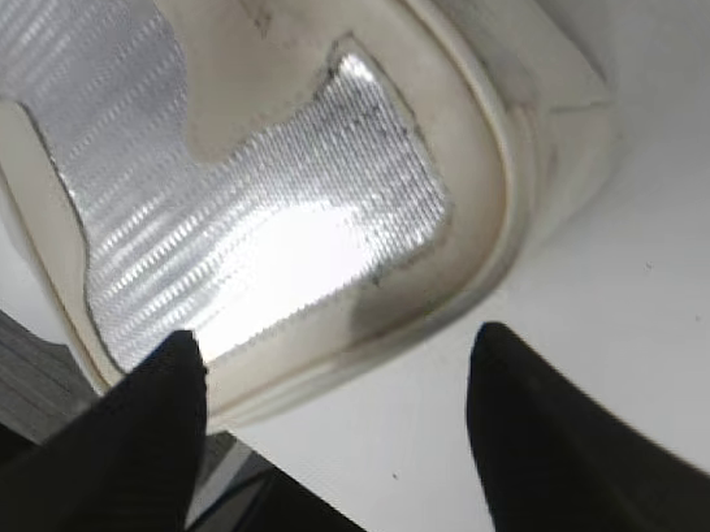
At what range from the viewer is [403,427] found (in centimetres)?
29.1

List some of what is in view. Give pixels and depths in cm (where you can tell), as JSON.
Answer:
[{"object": "white counter", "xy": [653, 255], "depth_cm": 22.9}, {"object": "bag", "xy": [535, 100]}]

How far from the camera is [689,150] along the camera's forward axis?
218mm

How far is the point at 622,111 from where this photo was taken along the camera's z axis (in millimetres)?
224

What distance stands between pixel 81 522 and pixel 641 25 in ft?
0.730

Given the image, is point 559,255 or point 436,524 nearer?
point 559,255

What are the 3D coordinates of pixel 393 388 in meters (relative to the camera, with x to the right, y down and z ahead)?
(0.017, 0.055, 0.290)

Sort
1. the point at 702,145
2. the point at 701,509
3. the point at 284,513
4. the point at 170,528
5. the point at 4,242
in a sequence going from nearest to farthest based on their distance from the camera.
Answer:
the point at 701,509, the point at 170,528, the point at 702,145, the point at 4,242, the point at 284,513

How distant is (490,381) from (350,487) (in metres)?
0.224

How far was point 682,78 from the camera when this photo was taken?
214mm

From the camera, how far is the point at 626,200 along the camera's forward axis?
23.0cm

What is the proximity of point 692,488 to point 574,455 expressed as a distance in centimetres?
1.3

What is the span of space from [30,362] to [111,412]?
5.780 ft

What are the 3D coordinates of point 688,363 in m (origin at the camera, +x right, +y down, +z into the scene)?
(0.118, 0.034, 0.231)

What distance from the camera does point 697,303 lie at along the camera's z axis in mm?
226

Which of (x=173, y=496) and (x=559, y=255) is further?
(x=559, y=255)

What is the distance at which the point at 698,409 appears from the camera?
0.762 ft

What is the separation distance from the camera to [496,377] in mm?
104
